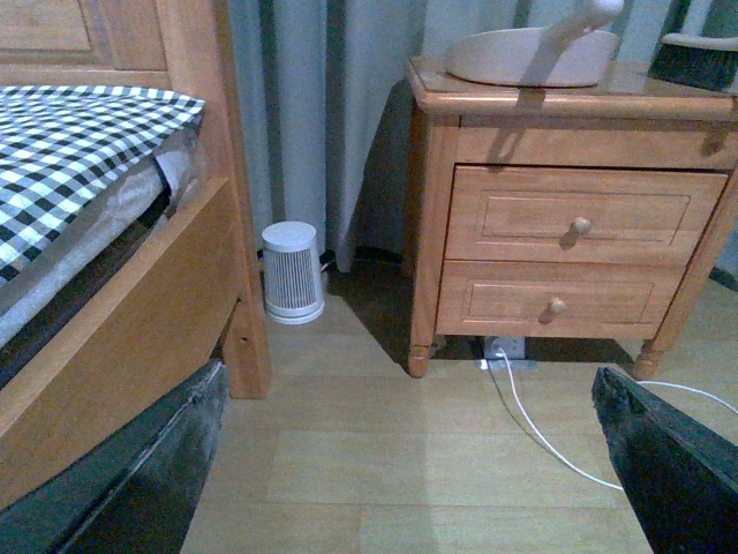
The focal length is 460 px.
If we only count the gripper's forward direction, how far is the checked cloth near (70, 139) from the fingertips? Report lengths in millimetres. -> 295
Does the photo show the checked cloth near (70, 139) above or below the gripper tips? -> above
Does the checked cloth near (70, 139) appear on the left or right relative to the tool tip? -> left
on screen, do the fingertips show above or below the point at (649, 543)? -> above
